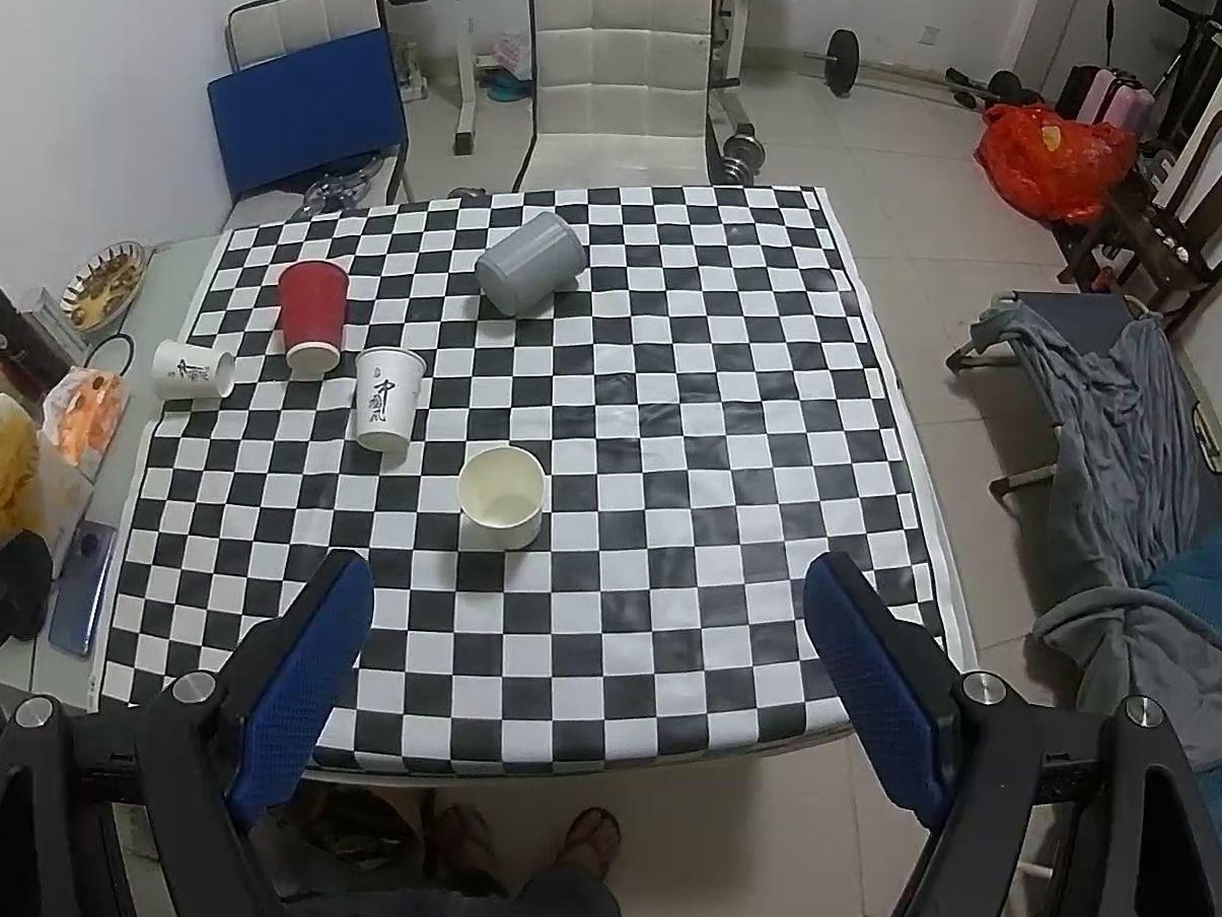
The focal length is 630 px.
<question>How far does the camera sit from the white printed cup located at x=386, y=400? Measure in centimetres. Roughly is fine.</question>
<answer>58 cm.</answer>
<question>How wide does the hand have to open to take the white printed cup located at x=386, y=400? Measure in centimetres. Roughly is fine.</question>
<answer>6 cm.</answer>
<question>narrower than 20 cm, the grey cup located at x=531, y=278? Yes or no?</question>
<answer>Yes.</answer>
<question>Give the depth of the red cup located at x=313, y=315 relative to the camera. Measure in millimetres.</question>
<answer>631 mm.</answer>
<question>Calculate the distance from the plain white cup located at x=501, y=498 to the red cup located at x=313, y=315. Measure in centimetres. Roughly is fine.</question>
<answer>31 cm.</answer>
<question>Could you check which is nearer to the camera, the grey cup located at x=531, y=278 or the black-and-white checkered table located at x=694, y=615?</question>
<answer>The black-and-white checkered table.</answer>
